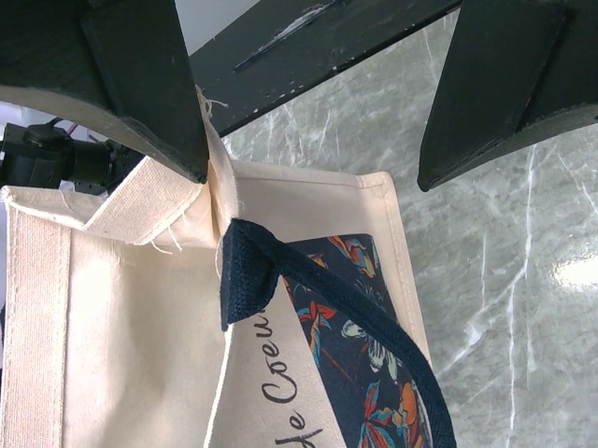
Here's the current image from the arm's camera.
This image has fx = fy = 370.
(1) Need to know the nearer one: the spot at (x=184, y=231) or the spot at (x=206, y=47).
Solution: the spot at (x=184, y=231)
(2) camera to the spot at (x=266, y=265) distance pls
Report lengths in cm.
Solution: 13.6 centimeters
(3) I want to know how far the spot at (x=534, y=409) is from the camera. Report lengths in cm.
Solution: 27.5 centimeters
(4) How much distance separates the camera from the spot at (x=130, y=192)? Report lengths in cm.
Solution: 15.0 centimeters
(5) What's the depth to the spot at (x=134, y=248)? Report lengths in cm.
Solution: 23.3 centimeters
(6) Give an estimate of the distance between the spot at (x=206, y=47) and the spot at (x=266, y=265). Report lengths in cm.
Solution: 41.1 centimeters
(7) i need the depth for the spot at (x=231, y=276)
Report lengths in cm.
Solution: 12.6 centimeters
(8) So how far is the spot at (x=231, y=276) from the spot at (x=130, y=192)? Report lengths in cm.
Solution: 6.1 centimeters
